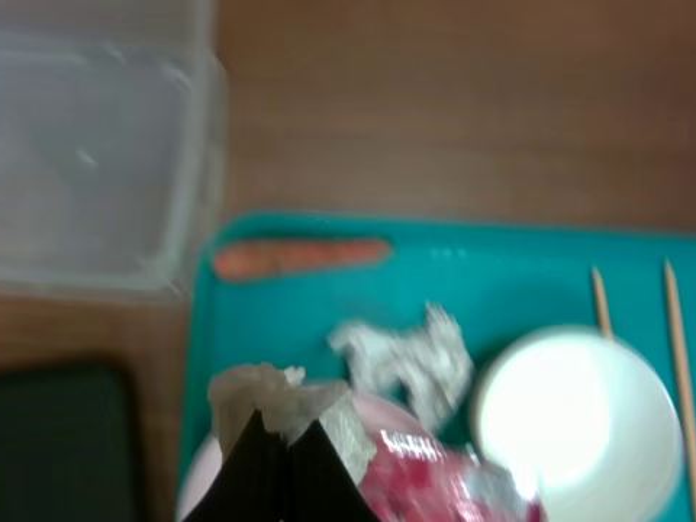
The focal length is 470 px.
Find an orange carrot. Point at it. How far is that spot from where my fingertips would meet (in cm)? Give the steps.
Where the fingertips would meet: at (280, 429), depth ≈ 9.5 cm
Orange carrot: at (253, 260), depth ≈ 30.9 cm
Ahead = object depth - fingertip depth = 30.9 - 9.5 = 21.4 cm
Right of the fingertips ≈ -2.0 cm
Down from the fingertips ≈ -3.5 cm
Distance = √(ahead² + right² + down²) = √(21.4² + (-2.0)² + (-3.5)²) = 21.8 cm
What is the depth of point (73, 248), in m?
0.334
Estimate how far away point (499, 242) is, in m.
0.330
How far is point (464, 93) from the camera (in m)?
0.351
